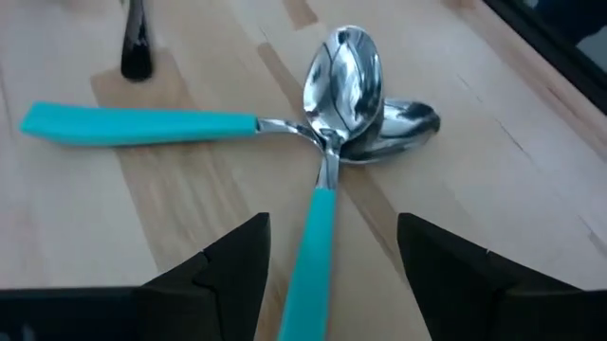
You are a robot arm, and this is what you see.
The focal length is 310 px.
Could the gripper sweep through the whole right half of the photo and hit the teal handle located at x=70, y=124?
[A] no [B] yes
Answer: A
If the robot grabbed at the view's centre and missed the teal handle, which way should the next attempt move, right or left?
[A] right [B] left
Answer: B
